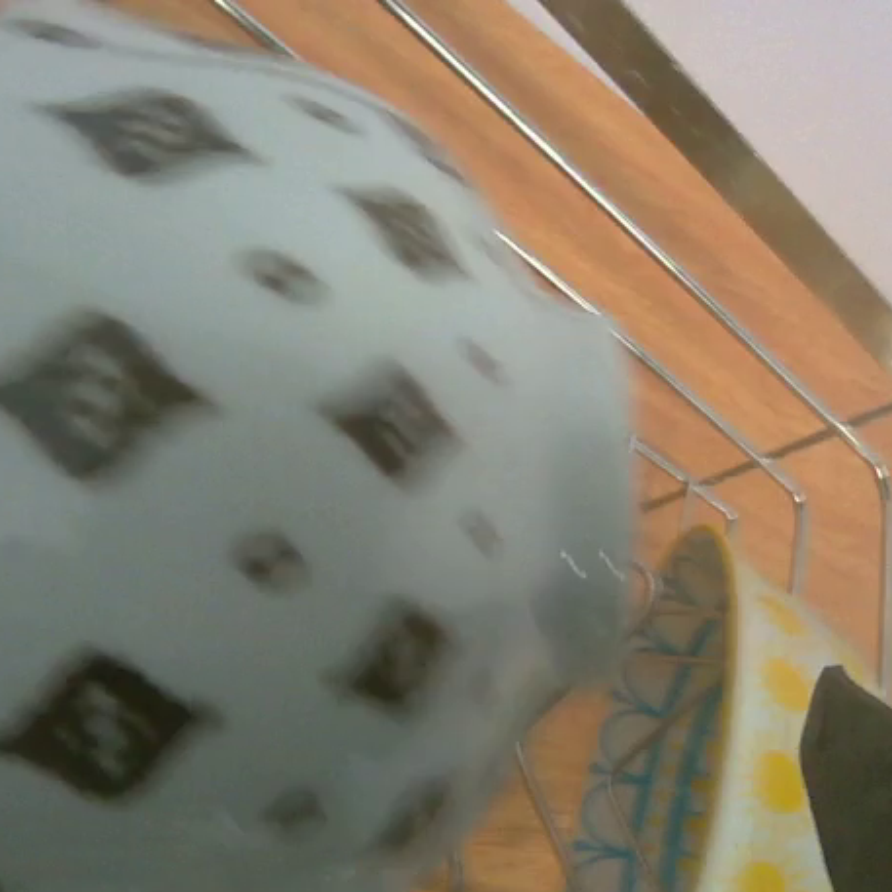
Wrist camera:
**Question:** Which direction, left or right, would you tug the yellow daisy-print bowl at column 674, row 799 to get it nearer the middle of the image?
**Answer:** left

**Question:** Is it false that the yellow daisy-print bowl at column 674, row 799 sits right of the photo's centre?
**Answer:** no

